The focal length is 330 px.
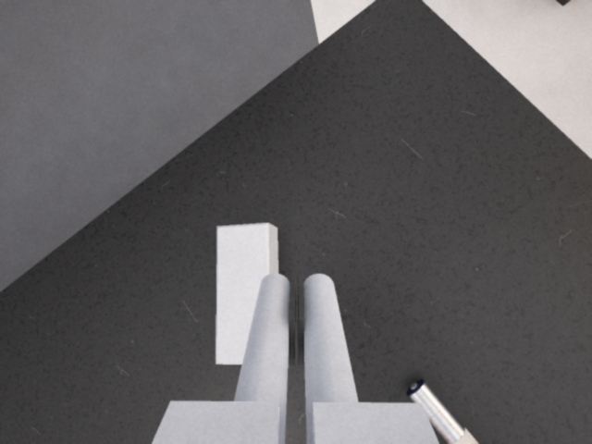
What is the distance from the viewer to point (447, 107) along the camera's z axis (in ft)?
0.738

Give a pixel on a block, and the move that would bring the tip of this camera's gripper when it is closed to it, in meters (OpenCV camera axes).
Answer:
(240, 283), offset (-0.035, 0.010, 0.075)

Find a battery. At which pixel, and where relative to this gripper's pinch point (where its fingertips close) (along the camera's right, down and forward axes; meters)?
[439,414], offset (0.080, 0.079, 0.051)

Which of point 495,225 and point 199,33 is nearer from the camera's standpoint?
point 495,225

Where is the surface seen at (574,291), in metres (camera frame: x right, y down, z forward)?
(0.164, 0.041, 0.192)

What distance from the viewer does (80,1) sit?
0.974ft

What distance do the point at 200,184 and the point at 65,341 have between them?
162 mm

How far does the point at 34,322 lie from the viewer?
263mm

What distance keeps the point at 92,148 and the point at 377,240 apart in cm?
41.3

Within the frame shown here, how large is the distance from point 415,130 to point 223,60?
327 millimetres

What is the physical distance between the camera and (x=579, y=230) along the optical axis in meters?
0.196

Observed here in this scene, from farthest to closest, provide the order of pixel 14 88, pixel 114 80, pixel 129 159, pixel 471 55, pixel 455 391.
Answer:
pixel 129 159
pixel 114 80
pixel 14 88
pixel 471 55
pixel 455 391

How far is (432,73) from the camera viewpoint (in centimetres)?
23.1

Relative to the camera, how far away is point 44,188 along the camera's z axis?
0.448 metres

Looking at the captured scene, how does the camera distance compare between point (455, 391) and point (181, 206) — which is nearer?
point (455, 391)

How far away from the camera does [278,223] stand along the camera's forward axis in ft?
0.773

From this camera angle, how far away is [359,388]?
0.677 ft

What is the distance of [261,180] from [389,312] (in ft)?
0.422

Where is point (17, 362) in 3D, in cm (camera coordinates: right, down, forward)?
(-22.3, 11.2, 26.0)
